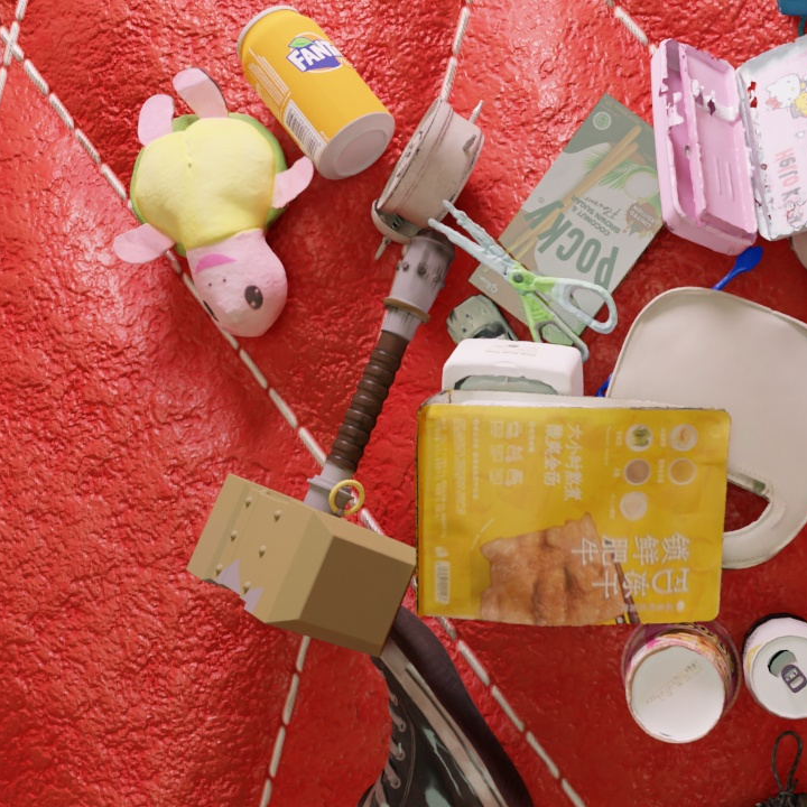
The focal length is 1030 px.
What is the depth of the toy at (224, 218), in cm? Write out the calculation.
Opposite edges: (193, 68), (256, 336)
True size: about 24.1 cm
Size in the image = sqrt((256 - 193)^2 + (336 - 68)^2) = 275 px
Distance from the camera = focal length * true size / size in the image = 1030 * 24.1 / 275 = 90.3 cm
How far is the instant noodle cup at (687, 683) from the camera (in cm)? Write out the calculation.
Opposite edges: (680, 624), (680, 743)
True size: about 9.0 cm
Size in the image = 743 - 624 = 119 px
Distance from the camera = focal length * true size / size in the image = 1030 * 9.0 / 119 = 77.9 cm
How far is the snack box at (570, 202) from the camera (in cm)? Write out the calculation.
Opposite edges: (651, 126), (512, 315)
True size: about 19.2 cm
Size in the image = sqrt((651 - 512)^2 + (315 - 126)^2) = 235 px
Distance from the camera = focal length * true size / size in the image = 1030 * 19.2 / 235 = 84.2 cm
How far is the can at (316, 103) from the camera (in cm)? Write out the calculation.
Opposite edges: (254, 16), (371, 164)
True size: about 16.4 cm
Size in the image = sqrt((371 - 254)^2 + (164 - 16)^2) = 189 px
Distance from the camera = focal length * true size / size in the image = 1030 * 16.4 / 189 = 89.4 cm
